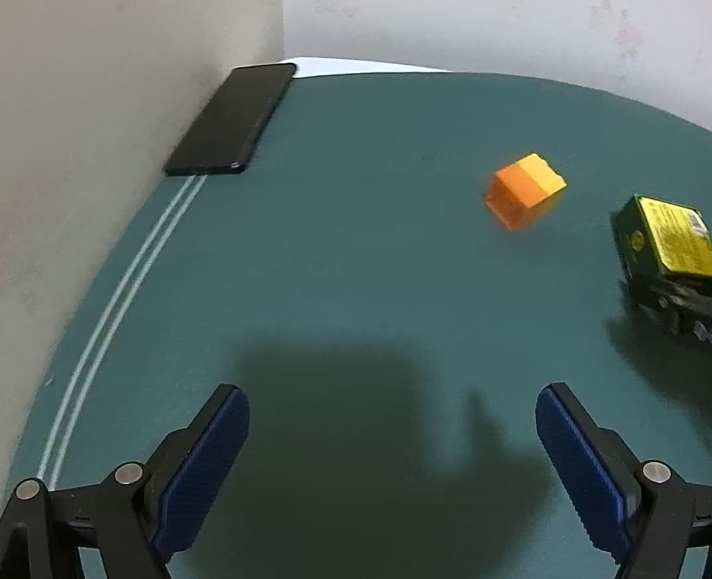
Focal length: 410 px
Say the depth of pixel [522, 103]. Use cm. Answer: 28.6 centimetres.
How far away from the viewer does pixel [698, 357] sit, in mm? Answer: 178 millimetres.
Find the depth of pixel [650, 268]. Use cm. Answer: 18.0 centimetres.
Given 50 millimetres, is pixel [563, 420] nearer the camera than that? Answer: No.
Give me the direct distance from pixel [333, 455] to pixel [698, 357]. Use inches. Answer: 8.6 inches.
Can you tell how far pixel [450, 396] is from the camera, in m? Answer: 0.178 metres.
